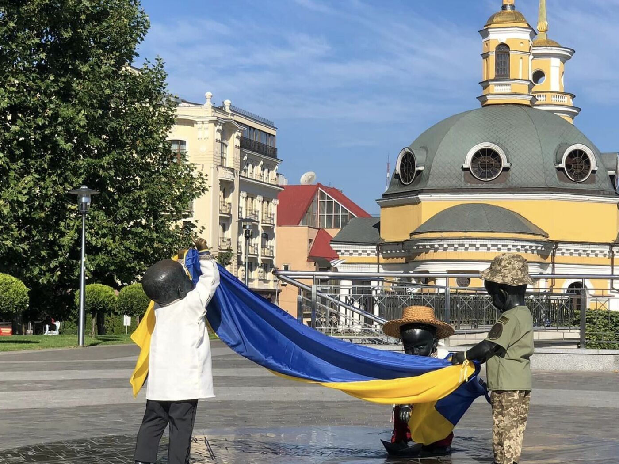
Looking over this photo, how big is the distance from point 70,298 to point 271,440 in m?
31.5

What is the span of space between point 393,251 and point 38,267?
31.2 metres

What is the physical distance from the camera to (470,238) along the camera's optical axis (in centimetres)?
5664

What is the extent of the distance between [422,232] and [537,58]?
26.7m

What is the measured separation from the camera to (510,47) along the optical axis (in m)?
71.2

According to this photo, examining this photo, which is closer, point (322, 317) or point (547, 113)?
point (322, 317)

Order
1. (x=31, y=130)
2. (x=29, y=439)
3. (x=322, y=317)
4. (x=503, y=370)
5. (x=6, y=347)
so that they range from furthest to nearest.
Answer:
(x=31, y=130) → (x=6, y=347) → (x=322, y=317) → (x=29, y=439) → (x=503, y=370)

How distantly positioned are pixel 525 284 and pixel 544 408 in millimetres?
5183

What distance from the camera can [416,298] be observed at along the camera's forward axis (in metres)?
21.4

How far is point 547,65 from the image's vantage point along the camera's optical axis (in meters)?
79.4

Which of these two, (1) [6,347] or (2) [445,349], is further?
(1) [6,347]

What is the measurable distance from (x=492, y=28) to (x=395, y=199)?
15.4 m

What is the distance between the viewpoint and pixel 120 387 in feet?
51.4

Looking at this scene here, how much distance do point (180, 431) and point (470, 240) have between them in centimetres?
4990

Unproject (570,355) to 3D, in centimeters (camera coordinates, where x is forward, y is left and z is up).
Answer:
(1973, -475, -225)

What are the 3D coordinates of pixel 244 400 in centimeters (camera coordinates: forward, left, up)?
(1396, 83, -215)

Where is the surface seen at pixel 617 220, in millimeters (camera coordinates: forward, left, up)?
(63507, -18074, 689)

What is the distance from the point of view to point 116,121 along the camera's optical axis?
37.6 m

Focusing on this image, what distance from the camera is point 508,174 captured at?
204ft

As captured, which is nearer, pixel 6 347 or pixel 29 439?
pixel 29 439

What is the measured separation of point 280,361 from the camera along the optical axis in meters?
9.24

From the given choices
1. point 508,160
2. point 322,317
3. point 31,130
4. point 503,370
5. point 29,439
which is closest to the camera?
point 503,370

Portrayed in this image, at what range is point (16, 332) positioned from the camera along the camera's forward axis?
4320 centimetres
